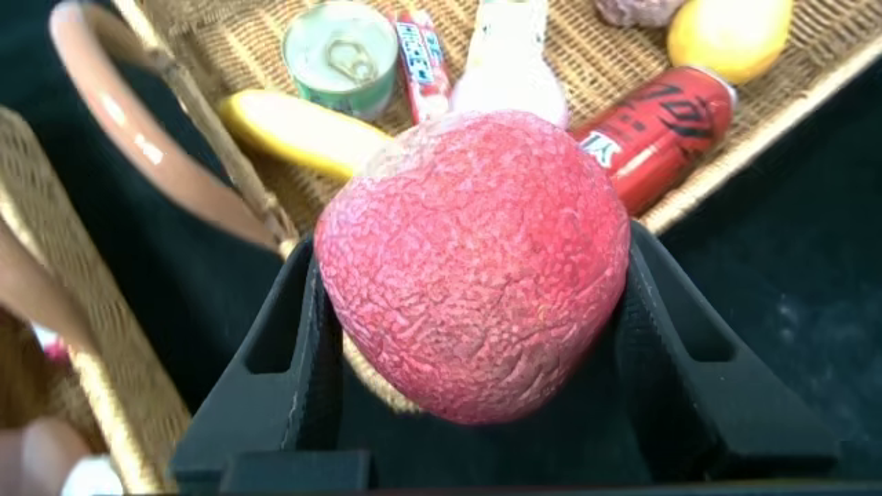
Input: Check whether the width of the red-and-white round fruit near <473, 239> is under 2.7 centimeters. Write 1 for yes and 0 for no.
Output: 0
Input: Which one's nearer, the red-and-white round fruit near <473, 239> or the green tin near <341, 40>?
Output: The red-and-white round fruit
